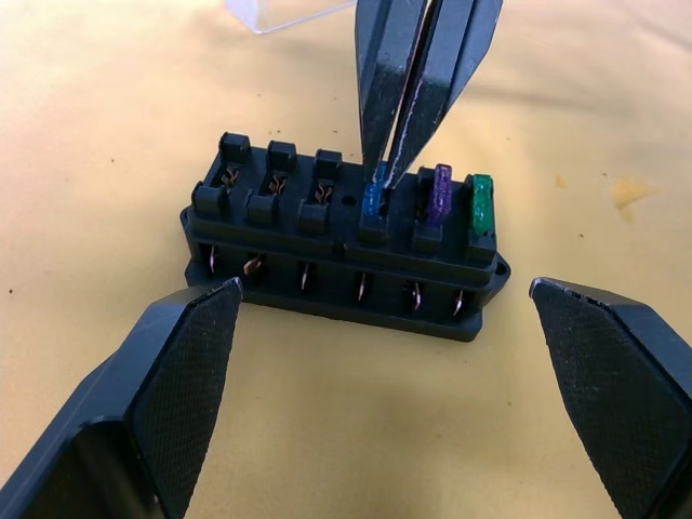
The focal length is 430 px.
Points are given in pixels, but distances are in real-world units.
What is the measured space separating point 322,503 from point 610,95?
0.241m

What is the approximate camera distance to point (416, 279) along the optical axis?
0.124m

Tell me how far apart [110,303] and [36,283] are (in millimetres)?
25

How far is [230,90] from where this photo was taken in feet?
0.660

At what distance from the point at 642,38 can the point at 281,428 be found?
0.313 m

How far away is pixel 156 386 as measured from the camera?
0.061m

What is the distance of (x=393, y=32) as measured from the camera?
0.091 metres

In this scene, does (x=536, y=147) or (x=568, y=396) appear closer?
(x=568, y=396)

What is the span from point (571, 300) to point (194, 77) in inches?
7.67

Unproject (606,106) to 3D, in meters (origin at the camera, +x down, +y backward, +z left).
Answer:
(-0.079, -0.219, -0.135)

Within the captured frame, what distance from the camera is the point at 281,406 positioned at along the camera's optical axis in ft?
0.401

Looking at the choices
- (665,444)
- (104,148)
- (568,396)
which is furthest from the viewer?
(104,148)

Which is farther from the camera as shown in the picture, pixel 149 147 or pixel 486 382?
pixel 149 147

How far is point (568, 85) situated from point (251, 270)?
0.202 metres

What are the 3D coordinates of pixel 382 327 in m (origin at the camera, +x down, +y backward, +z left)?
(0.022, -0.139, -0.012)

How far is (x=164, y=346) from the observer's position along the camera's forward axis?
65 mm

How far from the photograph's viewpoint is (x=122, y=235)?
0.152 meters

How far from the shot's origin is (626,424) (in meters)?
0.068

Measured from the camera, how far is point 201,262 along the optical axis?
130 mm

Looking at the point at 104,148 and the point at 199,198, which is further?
the point at 104,148

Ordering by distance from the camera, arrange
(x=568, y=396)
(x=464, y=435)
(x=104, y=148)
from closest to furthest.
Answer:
(x=568, y=396) < (x=464, y=435) < (x=104, y=148)

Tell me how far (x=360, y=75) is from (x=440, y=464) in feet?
0.335

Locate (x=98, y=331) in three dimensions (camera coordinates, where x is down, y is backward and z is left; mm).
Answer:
(23, -131, 77)
